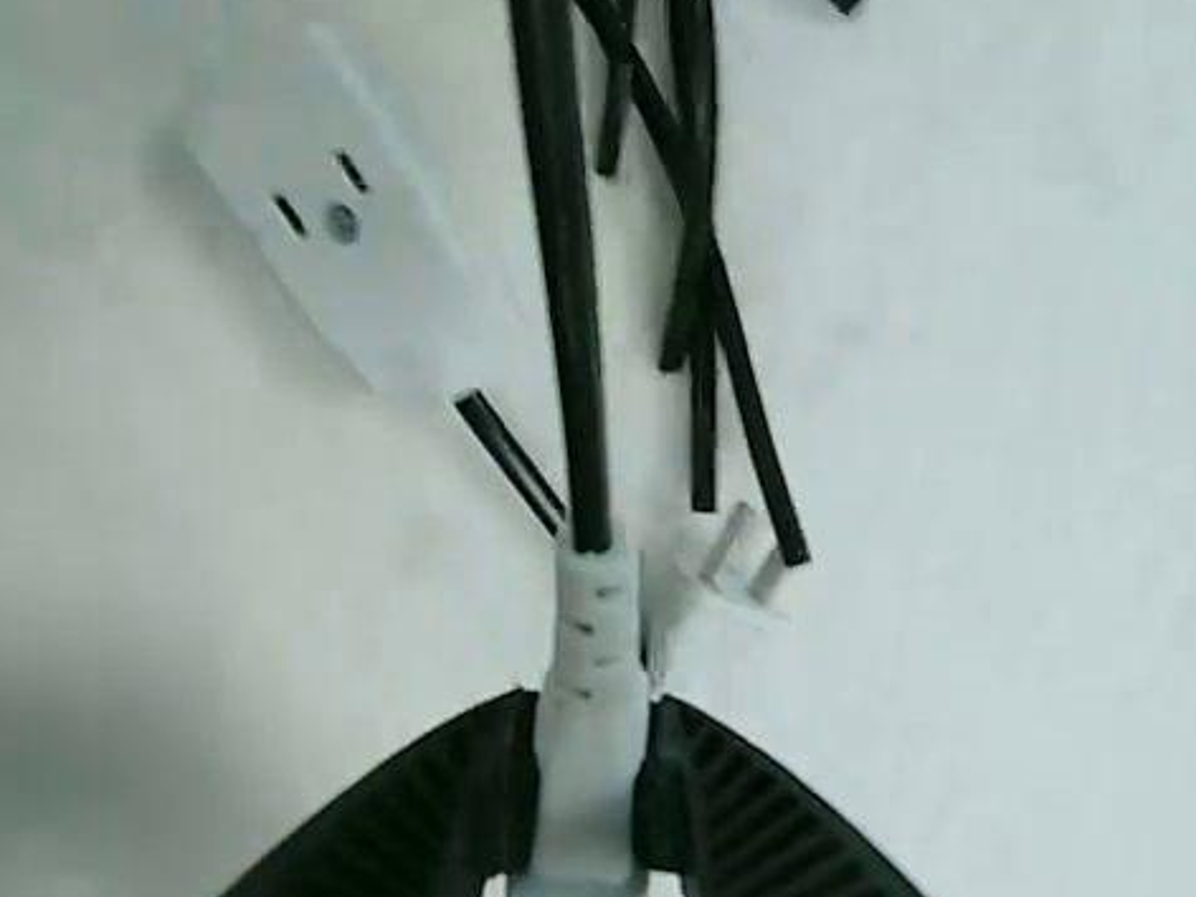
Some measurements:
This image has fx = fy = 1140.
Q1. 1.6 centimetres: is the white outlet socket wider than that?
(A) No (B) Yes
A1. B

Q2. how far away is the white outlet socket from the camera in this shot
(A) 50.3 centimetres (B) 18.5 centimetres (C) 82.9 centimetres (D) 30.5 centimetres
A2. B

